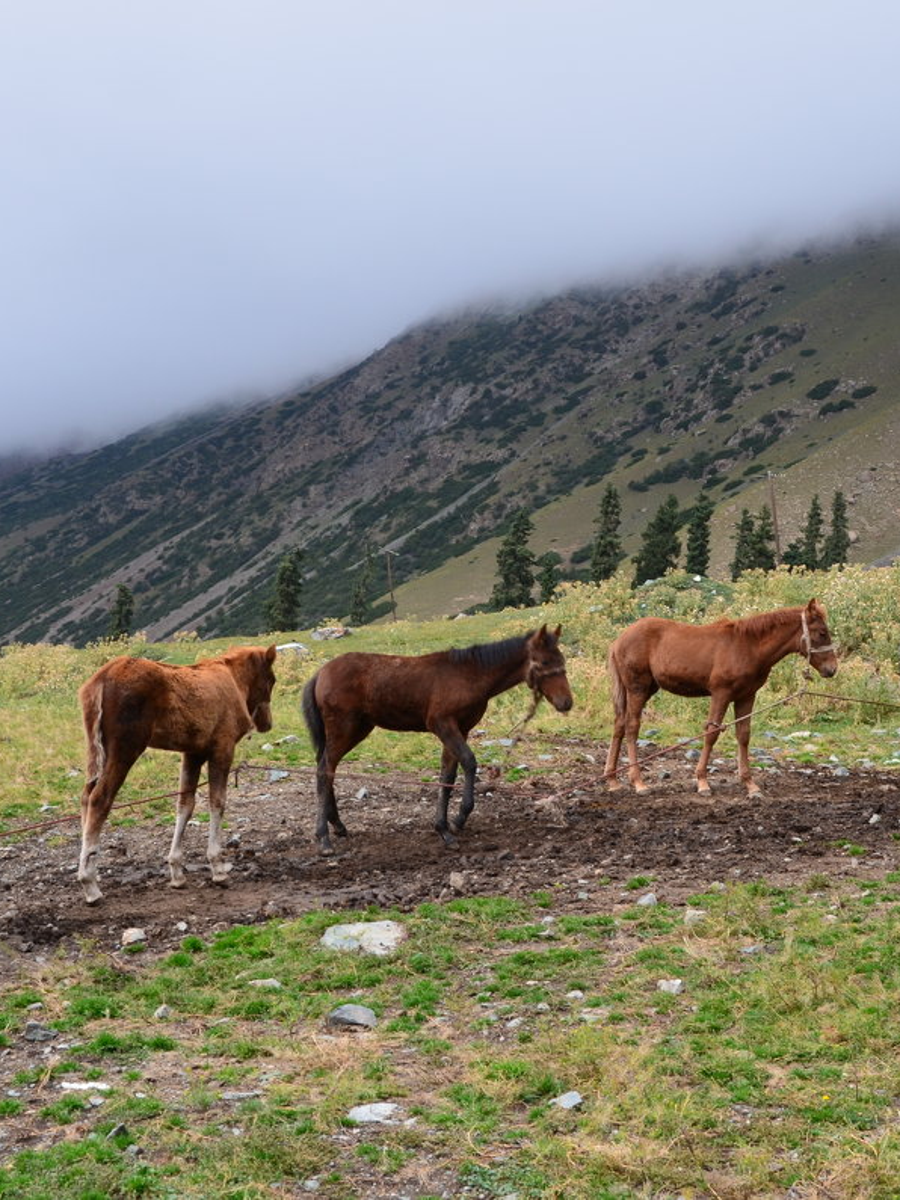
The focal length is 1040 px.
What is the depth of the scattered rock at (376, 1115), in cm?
661.3
